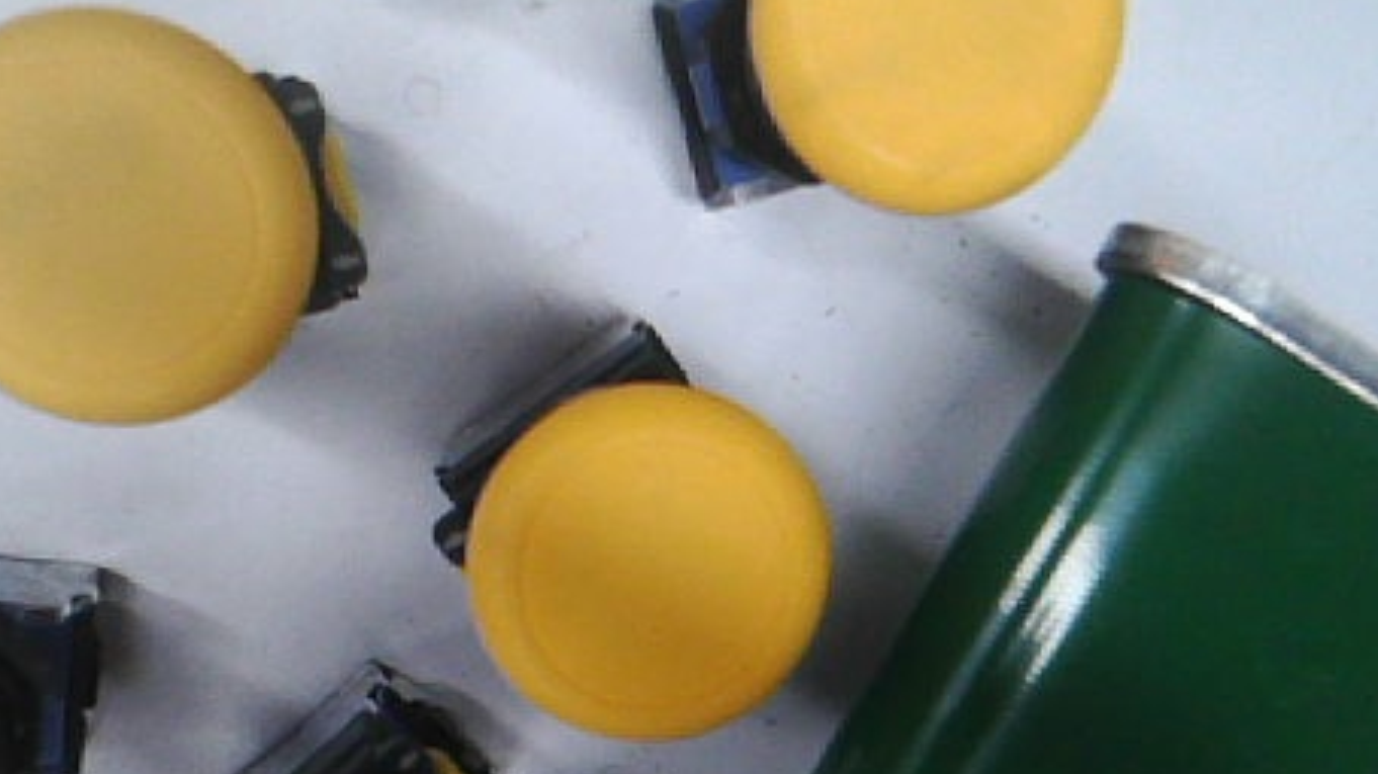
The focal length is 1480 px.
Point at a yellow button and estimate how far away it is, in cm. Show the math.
Location: (104, 207)
Edge pixels: (104, 10), (104, 420)
Size in the image = 420 - 10 = 410 px
Physical size ~ 3.8 cm
Distance = focal length * physical size / size in the image = 1480 * 3.8 / 410 = 13.7 cm
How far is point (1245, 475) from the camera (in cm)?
16.8
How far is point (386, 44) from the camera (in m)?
0.212
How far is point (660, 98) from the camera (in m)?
0.219
